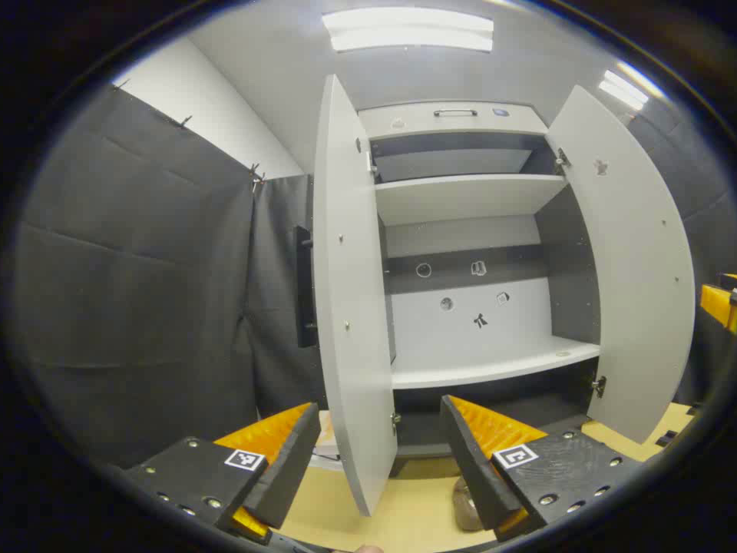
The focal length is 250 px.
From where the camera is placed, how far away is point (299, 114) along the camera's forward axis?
1589mm

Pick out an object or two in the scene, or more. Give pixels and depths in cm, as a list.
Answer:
- open cabinet (471,200): 58.8 cm

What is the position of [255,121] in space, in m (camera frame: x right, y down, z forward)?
(-0.916, -1.419, 1.447)

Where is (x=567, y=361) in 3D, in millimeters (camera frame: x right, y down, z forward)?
(410, 197, 352)

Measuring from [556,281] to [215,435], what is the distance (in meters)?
1.31

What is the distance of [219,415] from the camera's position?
26.08 inches

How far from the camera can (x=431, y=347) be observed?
693 millimetres

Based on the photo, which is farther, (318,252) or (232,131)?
(232,131)

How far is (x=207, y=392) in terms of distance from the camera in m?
0.67

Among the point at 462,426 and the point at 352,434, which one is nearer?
the point at 462,426

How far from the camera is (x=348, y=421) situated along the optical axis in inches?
7.34

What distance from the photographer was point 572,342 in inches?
18.10

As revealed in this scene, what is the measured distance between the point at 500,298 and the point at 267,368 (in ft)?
3.23

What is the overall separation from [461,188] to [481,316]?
0.42m

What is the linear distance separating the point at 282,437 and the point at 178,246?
3.006 feet

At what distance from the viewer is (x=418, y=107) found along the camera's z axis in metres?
0.49

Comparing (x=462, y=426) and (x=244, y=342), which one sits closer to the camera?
(x=462, y=426)

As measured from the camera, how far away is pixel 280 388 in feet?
3.09
